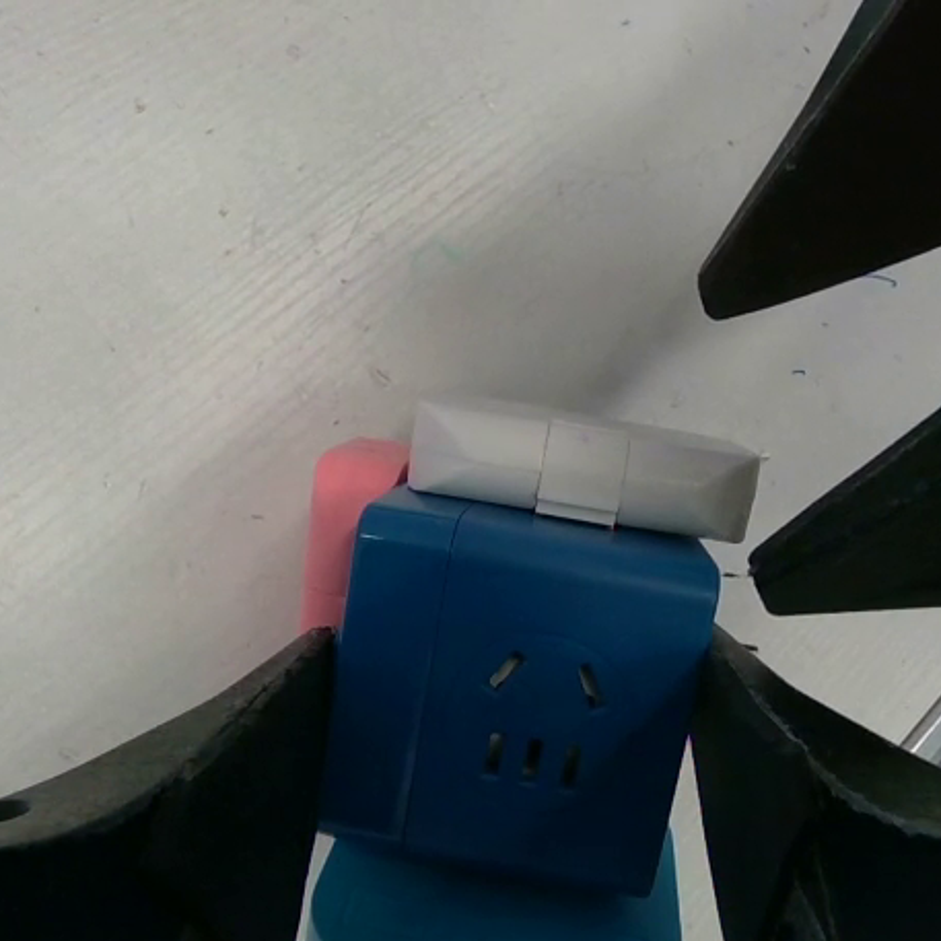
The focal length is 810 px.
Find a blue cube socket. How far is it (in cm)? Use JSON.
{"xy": [521, 649], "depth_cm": 12.6}
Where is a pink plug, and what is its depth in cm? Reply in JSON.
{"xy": [357, 472], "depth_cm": 15.1}
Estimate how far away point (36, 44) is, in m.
0.191
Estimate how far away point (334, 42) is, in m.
0.214
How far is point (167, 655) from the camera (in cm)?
20.2
